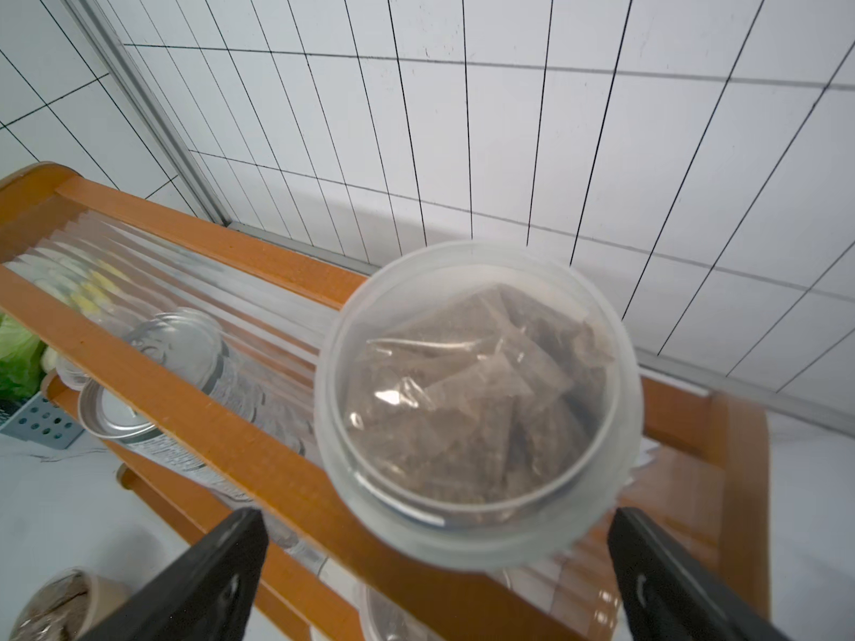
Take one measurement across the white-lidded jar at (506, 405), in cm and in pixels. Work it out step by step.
Actual size ≈ 7.4 cm
Edge pixels: (315, 405), (642, 405)
Size in the image = 642 - 315 = 327 px
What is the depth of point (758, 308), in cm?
37.1
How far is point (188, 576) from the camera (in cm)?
7.2
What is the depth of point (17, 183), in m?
0.27
